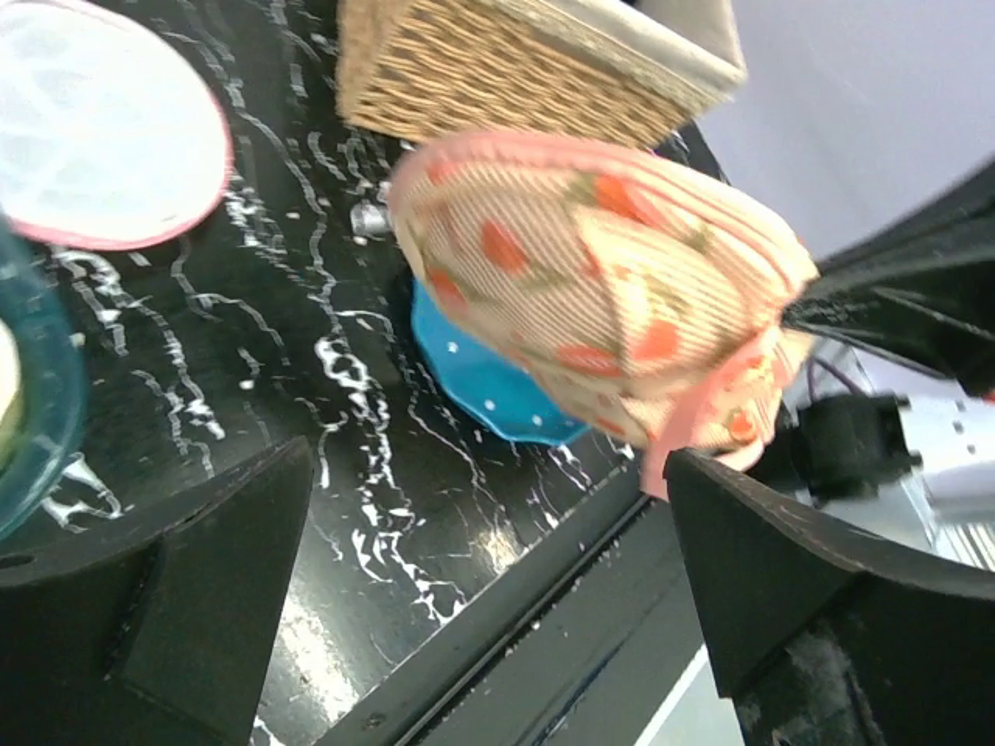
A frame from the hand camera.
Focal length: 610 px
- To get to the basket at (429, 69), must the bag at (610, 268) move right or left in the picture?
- left
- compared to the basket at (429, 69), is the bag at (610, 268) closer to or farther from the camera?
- closer
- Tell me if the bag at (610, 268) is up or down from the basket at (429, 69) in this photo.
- down
